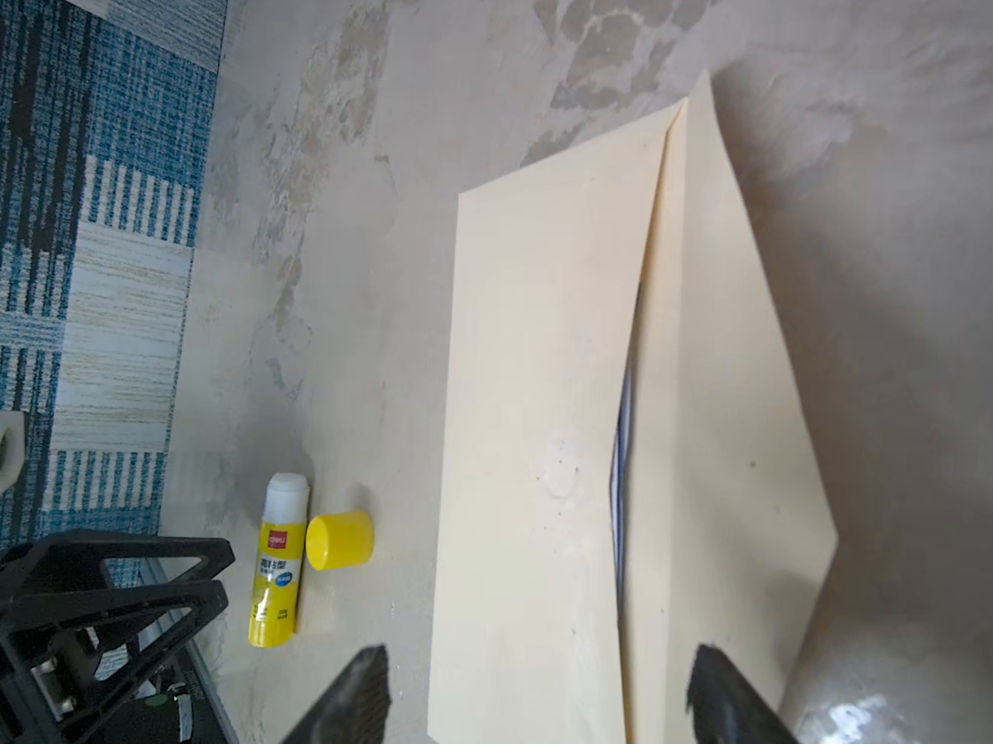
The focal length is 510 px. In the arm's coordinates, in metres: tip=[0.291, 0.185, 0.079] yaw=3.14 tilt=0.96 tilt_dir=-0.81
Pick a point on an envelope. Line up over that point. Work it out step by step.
Envelope: pixel (605, 257)
Where the gripper would land: (693, 618)
Error right in the image: about -0.023 m
Error up in the image: about 0.104 m
Image right, in the arm's axes = (cos(yaw), sin(yaw)) = (cos(3.14), sin(3.14)) = (-1.000, 0.002)
Image up, in the arm's axes = (-sin(yaw), cos(yaw)) = (-0.002, -1.000)
Move = error right * image right + error up * image up = -0.023 * (-1.000, 0.002) + 0.104 * (-0.002, -1.000) = (0.023, -0.104) m
New position = tip + move = (0.291, 0.185) + (0.023, -0.104) = (0.314, 0.081) m
Distance to move = sqrt(0.023^2 + (-0.104)^2) = 0.107 m
Lined up already (within 0.02 m)? 0.107 >= 0.02, so no
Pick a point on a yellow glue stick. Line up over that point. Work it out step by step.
Yellow glue stick: pixel (286, 503)
Where the gripper would land: (693, 618)
Error right in the image: about -0.255 m
Error up in the image: about 0.025 m
Image right, in the arm's axes = (cos(yaw), sin(yaw)) = (cos(3.14), sin(3.14)) = (-1.000, 0.002)
Image up, in the arm's axes = (-sin(yaw), cos(yaw)) = (-0.002, -1.000)
Move = error right * image right + error up * image up = -0.255 * (-1.000, 0.002) + 0.025 * (-0.002, -1.000) = (0.255, -0.026) m
New position = tip + move = (0.291, 0.185) + (0.255, -0.026) = (0.546, 0.159) m
Distance to move = sqrt(0.255^2 + (-0.026)^2) = 0.256 m
Lined up already (within 0.02 m)? 0.256 >= 0.02, so no
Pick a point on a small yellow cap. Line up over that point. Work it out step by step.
Small yellow cap: pixel (340, 535)
Where the gripper would land: (693, 618)
Error right in the image: about -0.178 m
Error up in the image: about 0.012 m
Image right, in the arm's axes = (cos(yaw), sin(yaw)) = (cos(3.14), sin(3.14)) = (-1.000, 0.002)
Image up, in the arm's axes = (-sin(yaw), cos(yaw)) = (-0.002, -1.000)
Move = error right * image right + error up * image up = -0.178 * (-1.000, 0.002) + 0.012 * (-0.002, -1.000) = (0.178, -0.012) m
New position = tip + move = (0.291, 0.185) + (0.178, -0.012) = (0.469, 0.173) m
Distance to move = sqrt(0.178^2 + (-0.012)^2) = 0.178 m
Lined up already (within 0.02 m)? 0.178 >= 0.02, so no
